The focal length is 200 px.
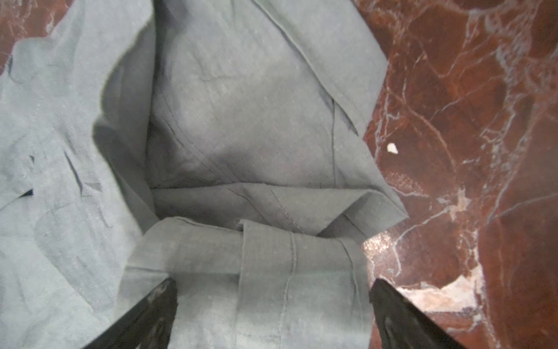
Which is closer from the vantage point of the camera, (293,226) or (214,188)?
(293,226)

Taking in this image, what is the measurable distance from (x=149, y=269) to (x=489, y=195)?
192mm

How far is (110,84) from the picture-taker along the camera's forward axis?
0.312 feet

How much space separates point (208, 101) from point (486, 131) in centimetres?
17.3

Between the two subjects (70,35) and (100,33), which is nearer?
(100,33)

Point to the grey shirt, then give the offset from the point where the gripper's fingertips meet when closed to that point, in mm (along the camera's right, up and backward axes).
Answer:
(241, 121), offset (-19, 85, -38)

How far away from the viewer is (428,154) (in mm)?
125

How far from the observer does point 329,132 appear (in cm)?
12.4

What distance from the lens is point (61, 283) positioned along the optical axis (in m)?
0.173

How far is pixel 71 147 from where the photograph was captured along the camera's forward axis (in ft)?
0.482

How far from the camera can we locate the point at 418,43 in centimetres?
12.3

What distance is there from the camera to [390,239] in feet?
0.432

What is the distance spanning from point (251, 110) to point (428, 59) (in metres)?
0.114

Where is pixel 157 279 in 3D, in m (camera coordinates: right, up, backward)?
(-0.050, -0.043, -0.087)

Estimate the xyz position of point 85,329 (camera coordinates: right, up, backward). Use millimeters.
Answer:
(-165, -127, -173)

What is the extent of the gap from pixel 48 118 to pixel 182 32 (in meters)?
0.121

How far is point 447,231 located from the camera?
125 millimetres
